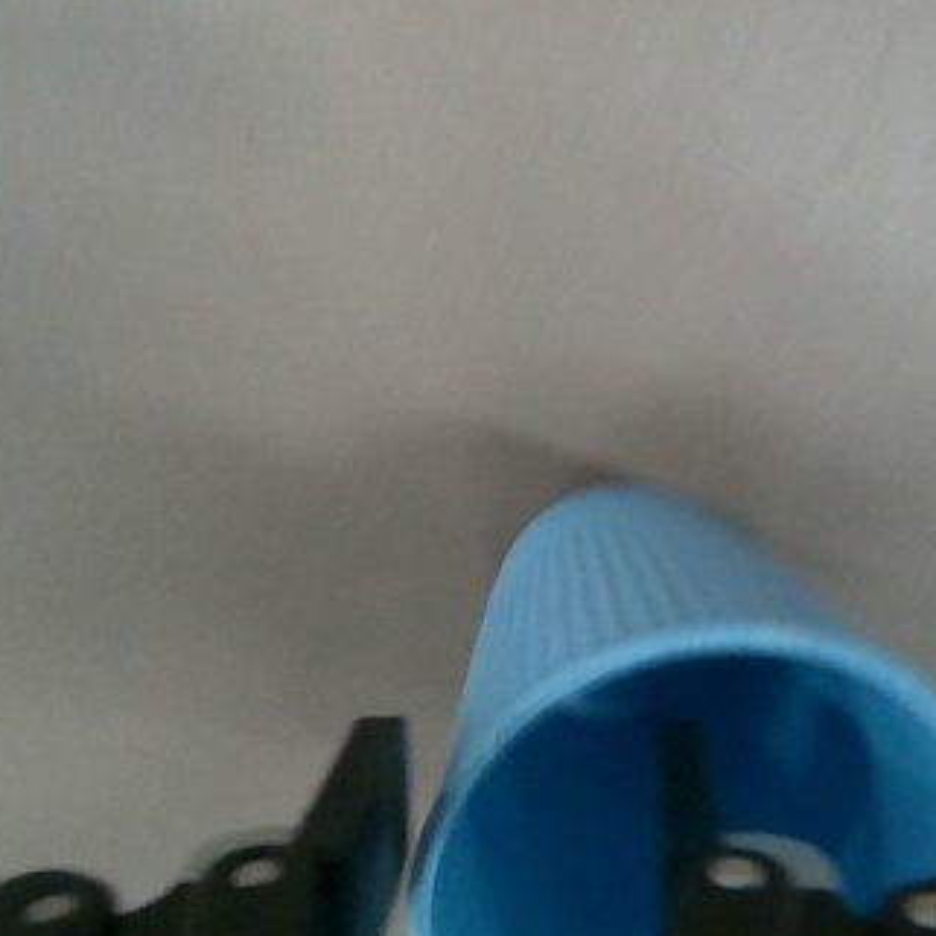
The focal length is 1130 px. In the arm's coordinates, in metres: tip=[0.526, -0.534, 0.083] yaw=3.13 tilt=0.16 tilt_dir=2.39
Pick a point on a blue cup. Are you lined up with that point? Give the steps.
Blue cup: pixel (640, 616)
Where the gripper would land: (501, 616)
Gap right in the picture ≈ 0.016 m
Gap up in the picture ≈ 0.036 m
Picture right, in the arm's axes = (cos(yaw), sin(yaw)) = (cos(3.13), sin(3.13)) = (-1.000, 0.012)
Picture up, in the arm's axes = (-sin(yaw), cos(yaw)) = (-0.012, -1.000)
Move = gap right × picture right + gap up × picture up = 0.016 × (-1.000, 0.012) + 0.036 × (-0.012, -1.000) = (-0.016, -0.036) m
Target = tip + move = (0.526, -0.534) + (-0.016, -0.036) = (0.510, -0.570) m
Length of the move = √((-0.016)² + (-0.036)²) = 0.039 m
Lined up (within 0.02 m)? 0.039 ≥ 0.02, so no
